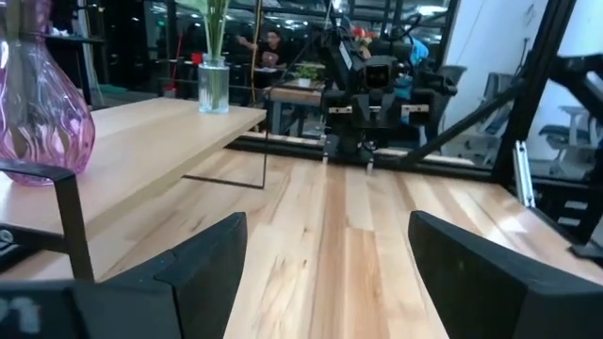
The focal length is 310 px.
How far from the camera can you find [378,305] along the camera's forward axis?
328 millimetres

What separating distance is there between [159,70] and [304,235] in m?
5.329

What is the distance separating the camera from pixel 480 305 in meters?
0.071

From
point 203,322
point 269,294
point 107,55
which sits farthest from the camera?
point 107,55

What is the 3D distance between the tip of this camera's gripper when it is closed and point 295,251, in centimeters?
30.6

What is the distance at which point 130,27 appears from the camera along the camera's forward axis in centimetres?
459.6

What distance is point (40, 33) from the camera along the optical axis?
0.187m

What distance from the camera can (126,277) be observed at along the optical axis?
0.201 feet

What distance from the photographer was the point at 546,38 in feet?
1.964

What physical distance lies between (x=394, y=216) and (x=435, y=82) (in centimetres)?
25.5

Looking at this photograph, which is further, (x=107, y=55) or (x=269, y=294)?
(x=107, y=55)

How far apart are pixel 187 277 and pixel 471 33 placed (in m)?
4.869

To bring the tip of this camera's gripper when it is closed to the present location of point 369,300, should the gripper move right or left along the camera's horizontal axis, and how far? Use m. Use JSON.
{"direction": "right", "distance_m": 0.063}

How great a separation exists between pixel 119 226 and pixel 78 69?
14.743 ft

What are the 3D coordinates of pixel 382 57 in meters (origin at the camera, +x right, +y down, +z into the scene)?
(0.138, -0.202, 0.536)

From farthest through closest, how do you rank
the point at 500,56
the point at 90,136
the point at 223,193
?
the point at 500,56 > the point at 223,193 > the point at 90,136

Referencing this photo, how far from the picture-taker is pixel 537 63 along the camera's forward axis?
61.6 centimetres

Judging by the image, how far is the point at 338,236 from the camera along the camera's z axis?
447mm

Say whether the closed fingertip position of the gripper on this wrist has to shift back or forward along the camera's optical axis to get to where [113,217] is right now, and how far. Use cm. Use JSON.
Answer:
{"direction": "forward", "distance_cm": 7.7}

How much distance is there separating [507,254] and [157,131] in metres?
0.346

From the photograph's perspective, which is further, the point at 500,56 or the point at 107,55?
the point at 107,55

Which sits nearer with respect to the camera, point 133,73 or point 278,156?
point 278,156

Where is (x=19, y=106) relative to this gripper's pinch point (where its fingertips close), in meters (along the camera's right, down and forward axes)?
(-0.178, -0.058, 0.069)

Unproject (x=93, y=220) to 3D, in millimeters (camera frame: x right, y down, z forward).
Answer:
(-118, 27, 171)

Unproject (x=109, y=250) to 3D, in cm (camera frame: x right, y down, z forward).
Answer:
(-23.5, 9.5, 36.6)

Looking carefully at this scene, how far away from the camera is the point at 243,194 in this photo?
1.776ft

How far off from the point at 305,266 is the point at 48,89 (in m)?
0.300
